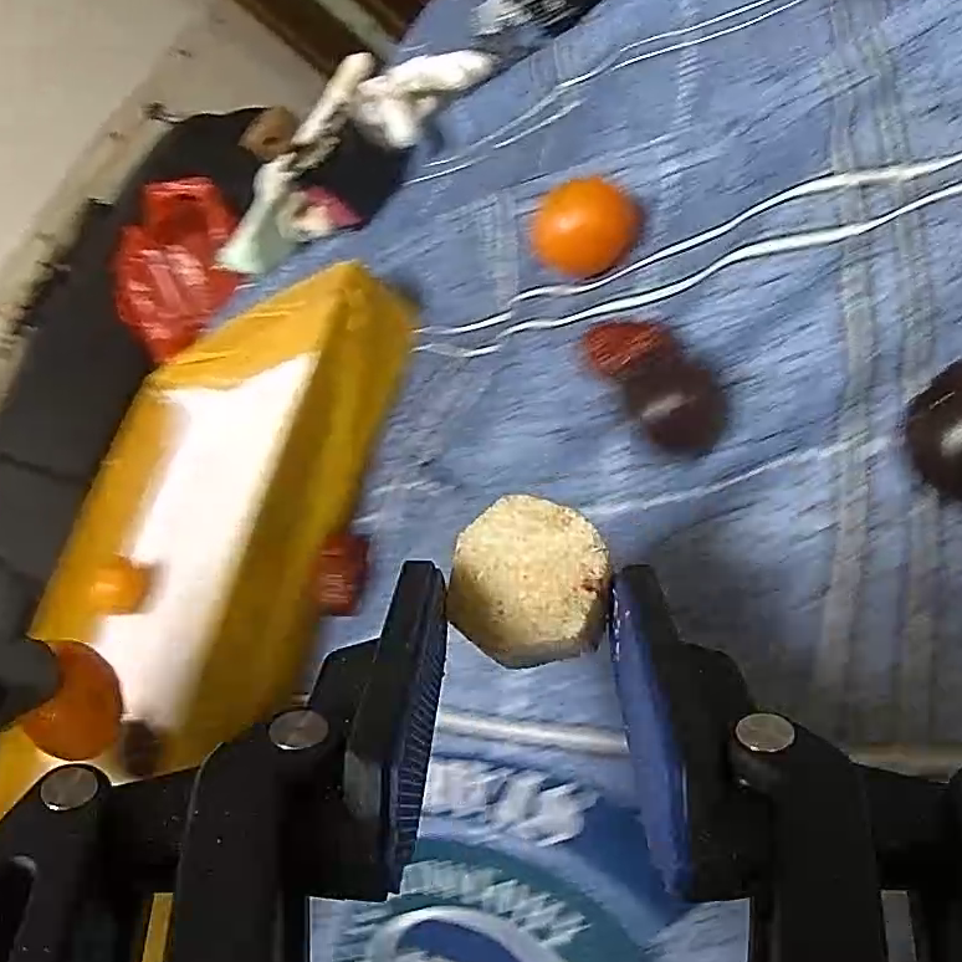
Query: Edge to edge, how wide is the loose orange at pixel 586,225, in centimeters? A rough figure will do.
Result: Approximately 4 cm.
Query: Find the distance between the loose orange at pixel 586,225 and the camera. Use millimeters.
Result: The camera is 249 mm from the loose orange at pixel 586,225.
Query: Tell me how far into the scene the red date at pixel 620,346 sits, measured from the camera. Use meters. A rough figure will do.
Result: The red date at pixel 620,346 sits about 0.21 m away.
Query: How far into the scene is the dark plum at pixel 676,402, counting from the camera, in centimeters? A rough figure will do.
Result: It's 18 cm away.
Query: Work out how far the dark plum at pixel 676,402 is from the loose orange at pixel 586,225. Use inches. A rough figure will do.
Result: Approximately 3 in.
